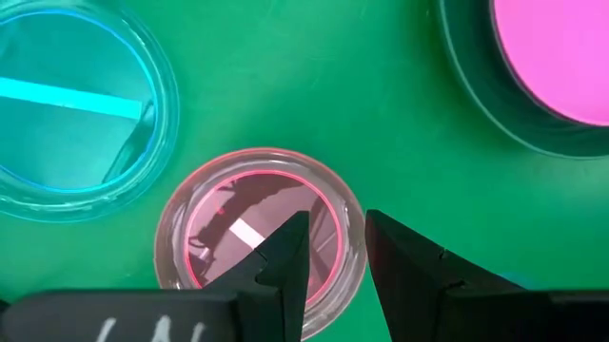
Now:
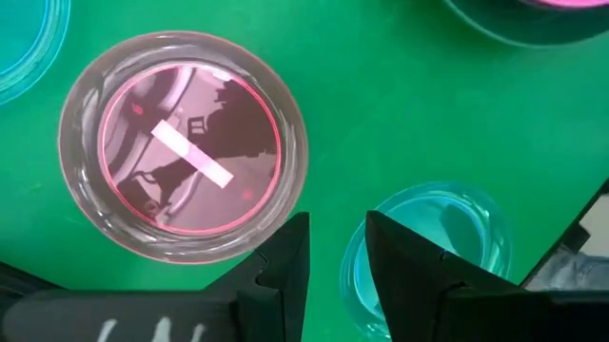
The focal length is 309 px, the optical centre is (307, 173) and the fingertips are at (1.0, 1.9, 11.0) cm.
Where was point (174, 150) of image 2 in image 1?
[247, 242]
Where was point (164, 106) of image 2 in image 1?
[242, 207]
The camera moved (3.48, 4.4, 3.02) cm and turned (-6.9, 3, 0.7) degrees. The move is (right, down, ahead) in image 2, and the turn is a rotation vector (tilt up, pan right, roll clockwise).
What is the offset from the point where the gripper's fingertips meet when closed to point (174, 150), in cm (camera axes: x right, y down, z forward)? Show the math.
In image 1: (247, 242)
Lens distortion: small
Corrected for the turn = (247, 242) rotated by (6.9, -3, -0.7) degrees = (232, 205)
Disparity in x = 232 - 174 = 58 px
Pixels from centre = 232 - 307 = -75 px
Depth = (focal length * move right - pixels from centre * move ahead) / disparity = (309 * 3.48 - (-75) * 3.02) / 58 = (1075.32 - (-226.5)) / 58 = 1301.82 / 58 = 22.4 cm
Right of the camera = (x - centre x) * depth / focal length = (174 - 307) * 22.4 / 309 = -9.6 cm
Down from the camera = (y - centre y) * depth / focal length = (150 - 173) * 22.4 / 309 = -1.7 cm
From the fingertips = (right, down, depth) - fingertips = (-9.6, -1.7, 22.4) - (1.0, 1.9, 11.0) = (-10.6, -3.6, 11.4) cm
Between the fingers? no
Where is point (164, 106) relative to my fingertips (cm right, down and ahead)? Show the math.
In image 1: (242, 207)
Lens distortion: small
Corrected for the turn = (242, 207) rotated by (6.9, -3, -0.7) degrees = (226, 171)
Disparity in y = 171 - 106 = 65 px
Pixels from centre = 171 - 173 = -2 px
Depth = (focal length * move down - pixels from centre * move ahead) / disparity = (309 * 4.4 - (-2) * 3.02) / 65 = (1359.6 - (-6.04)) / 65 = 1365.64 / 65 = 21.0 cm
Right of the camera = (x - centre x) * depth / focal length = (164 - 307) * 21.0 / 309 = -9.7 cm
Down from the camera = (y - centre y) * depth / focal length = (106 - 173) * 21.0 / 309 = -4.6 cm
From the fingertips = (right, down, depth) - fingertips = (-9.7, -4.6, 21.0) - (1.0, 1.9, 11.0) = (-10.7, -6.5, 10.0) cm
Between the fingers? no
